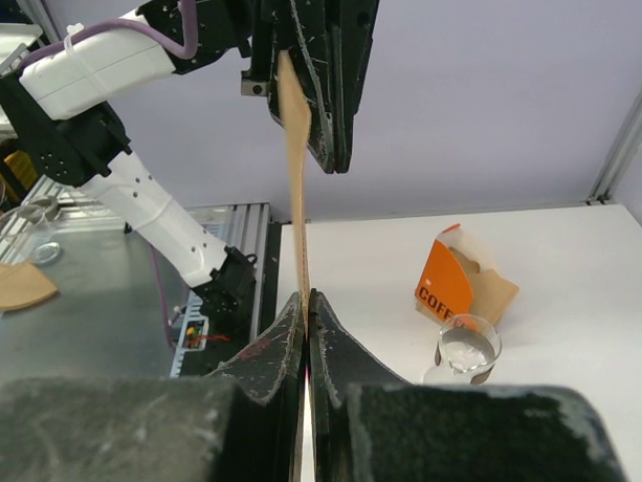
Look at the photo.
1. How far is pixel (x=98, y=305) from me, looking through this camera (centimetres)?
Pixel (x=98, y=305) sits about 73 centimetres away.
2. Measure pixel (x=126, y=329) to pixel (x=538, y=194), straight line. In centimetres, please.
About 88 centimetres.
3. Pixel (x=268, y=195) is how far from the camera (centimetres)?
The depth is 90 centimetres.
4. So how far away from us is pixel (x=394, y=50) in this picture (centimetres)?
Depth: 69 centimetres.
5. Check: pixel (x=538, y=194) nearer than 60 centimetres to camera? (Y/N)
N
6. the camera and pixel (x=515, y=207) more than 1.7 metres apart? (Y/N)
N
